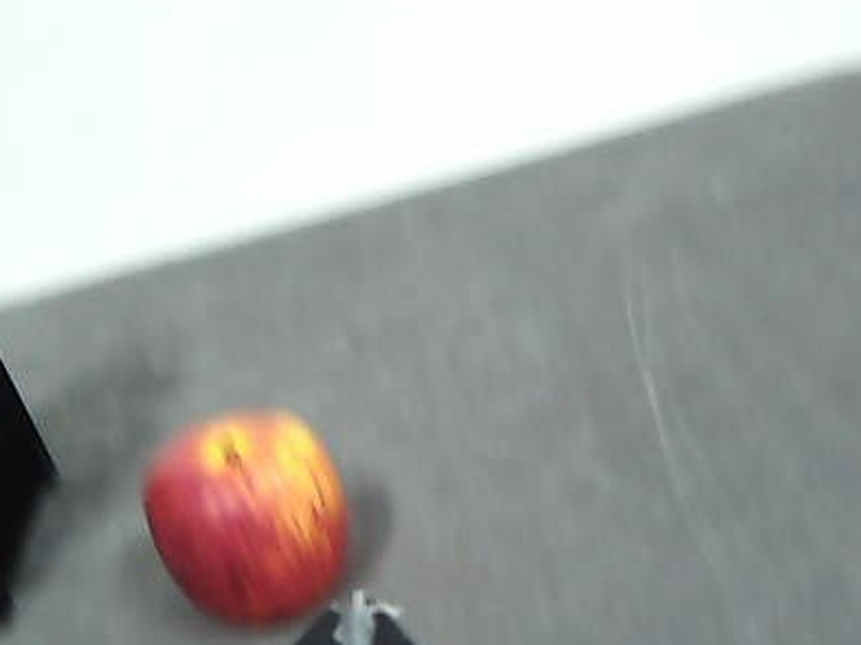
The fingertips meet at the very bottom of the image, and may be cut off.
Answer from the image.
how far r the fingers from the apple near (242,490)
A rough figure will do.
About 22 cm
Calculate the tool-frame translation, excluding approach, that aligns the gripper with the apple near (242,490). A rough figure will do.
Left 4 cm / down 7 cm
